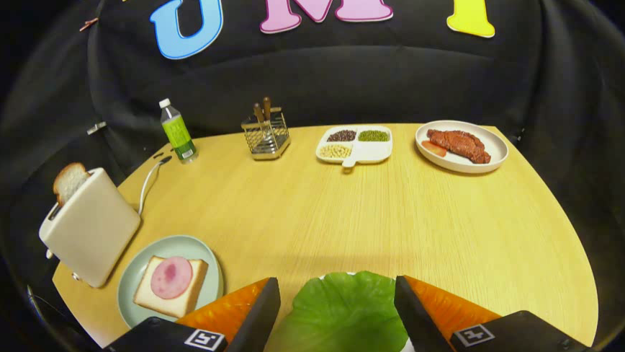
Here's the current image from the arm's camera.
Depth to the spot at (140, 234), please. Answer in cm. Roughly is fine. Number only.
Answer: 38
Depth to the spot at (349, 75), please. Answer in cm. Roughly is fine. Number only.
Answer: 59
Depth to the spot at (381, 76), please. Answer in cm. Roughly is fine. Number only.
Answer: 57
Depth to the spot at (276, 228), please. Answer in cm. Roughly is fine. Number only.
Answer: 35
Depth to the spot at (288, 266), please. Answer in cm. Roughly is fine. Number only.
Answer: 28
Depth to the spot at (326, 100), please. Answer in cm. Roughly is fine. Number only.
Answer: 65
